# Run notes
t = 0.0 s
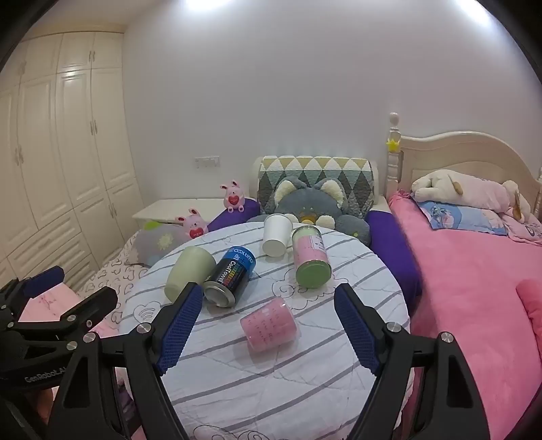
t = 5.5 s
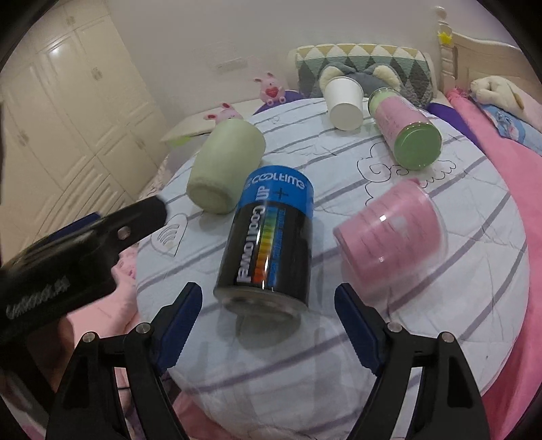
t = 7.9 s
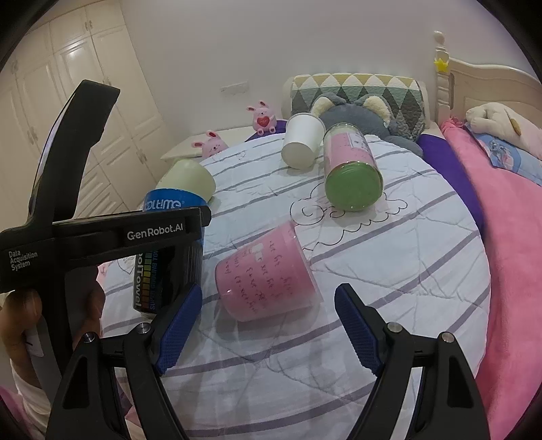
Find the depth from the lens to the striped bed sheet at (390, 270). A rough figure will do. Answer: Looks like 16 centimeters.
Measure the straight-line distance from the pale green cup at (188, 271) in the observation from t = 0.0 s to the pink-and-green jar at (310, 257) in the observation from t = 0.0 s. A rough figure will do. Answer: Estimated: 21 centimeters.
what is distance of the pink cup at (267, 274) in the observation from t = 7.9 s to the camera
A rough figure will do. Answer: It's about 14 centimeters away.
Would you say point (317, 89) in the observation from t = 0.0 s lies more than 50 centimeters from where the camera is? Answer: Yes.
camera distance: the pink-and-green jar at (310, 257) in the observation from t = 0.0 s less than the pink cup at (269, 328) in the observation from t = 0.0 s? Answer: No.
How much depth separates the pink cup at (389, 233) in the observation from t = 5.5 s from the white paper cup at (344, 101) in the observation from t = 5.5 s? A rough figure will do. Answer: That's about 13 centimeters.
